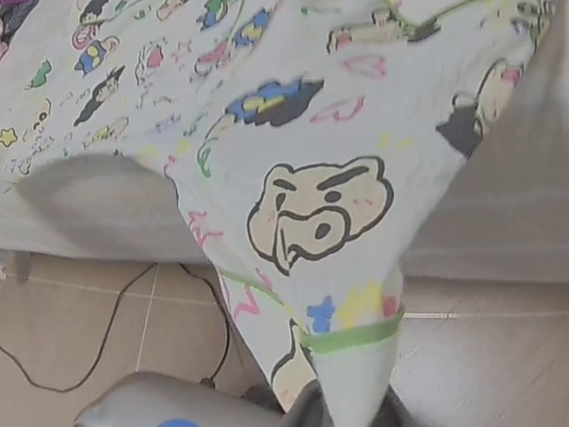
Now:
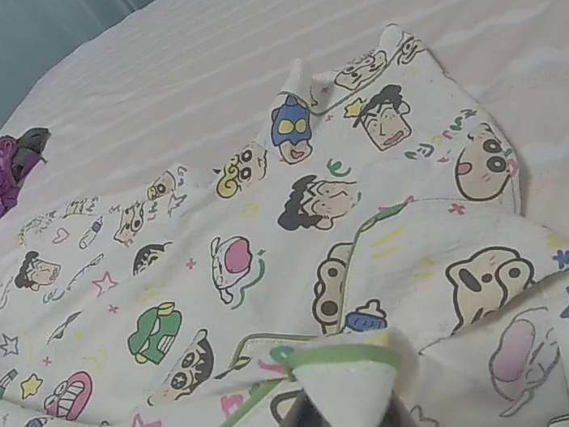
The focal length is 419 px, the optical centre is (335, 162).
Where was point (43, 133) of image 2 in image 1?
out of view
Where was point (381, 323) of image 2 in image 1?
out of view
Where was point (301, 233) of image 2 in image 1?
out of view
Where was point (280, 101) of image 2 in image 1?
out of view
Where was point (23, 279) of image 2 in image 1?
out of view
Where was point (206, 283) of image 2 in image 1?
out of view
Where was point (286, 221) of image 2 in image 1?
out of view
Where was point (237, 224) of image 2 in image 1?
out of view
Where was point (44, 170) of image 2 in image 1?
out of view
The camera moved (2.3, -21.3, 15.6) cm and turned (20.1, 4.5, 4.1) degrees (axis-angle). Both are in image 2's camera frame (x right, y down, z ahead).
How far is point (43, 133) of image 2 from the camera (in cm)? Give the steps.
In image 1: out of view, so can't triangulate
Depth by eye: about 73.6 cm
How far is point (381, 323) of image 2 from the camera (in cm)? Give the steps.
In image 1: out of view, so can't triangulate
Depth by eye: about 18.6 cm
